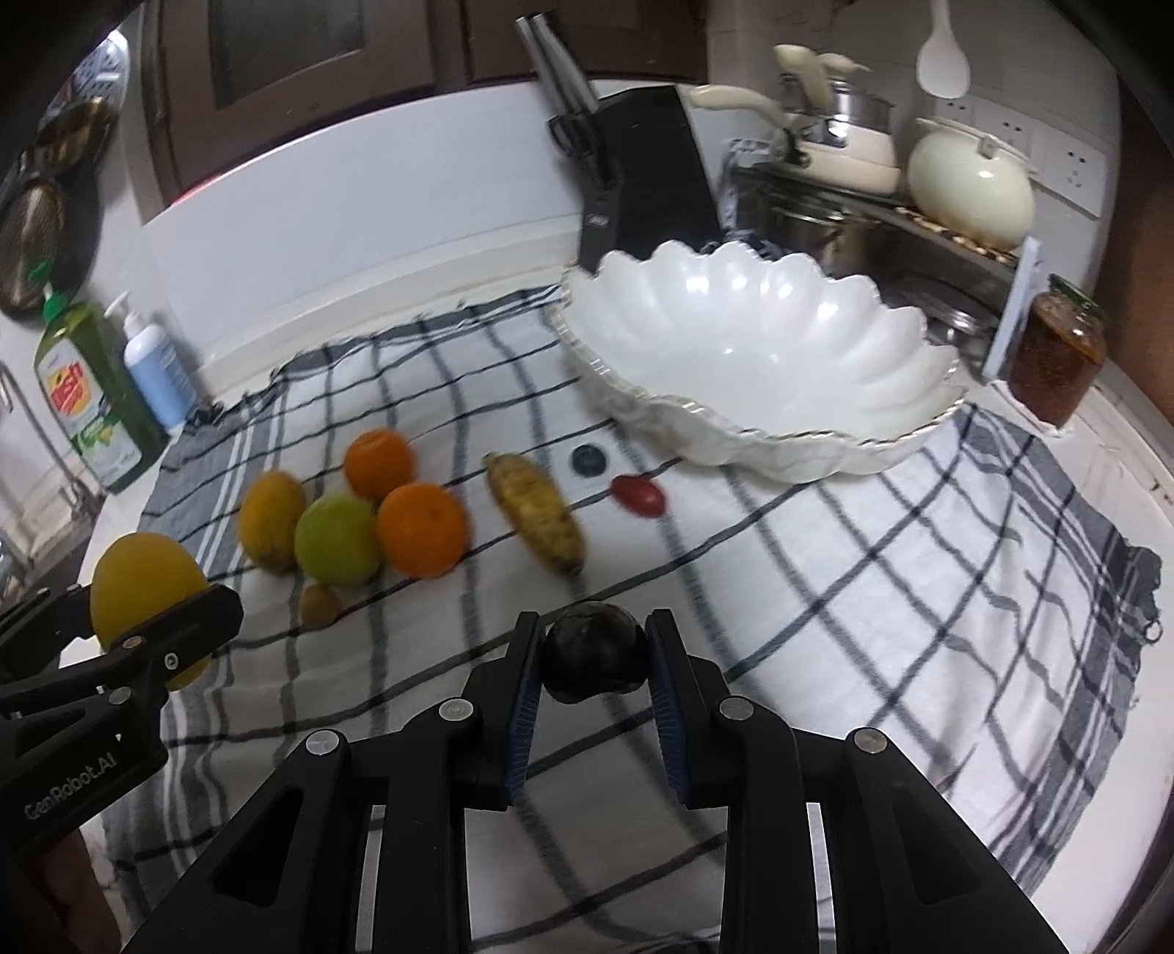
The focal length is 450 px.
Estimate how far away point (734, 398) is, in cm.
30.0
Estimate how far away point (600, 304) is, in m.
0.32
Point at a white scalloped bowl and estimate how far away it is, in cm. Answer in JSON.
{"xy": [780, 369], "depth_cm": 32.3}
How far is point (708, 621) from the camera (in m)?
0.20
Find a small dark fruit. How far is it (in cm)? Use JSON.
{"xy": [596, 647], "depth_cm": 10.4}
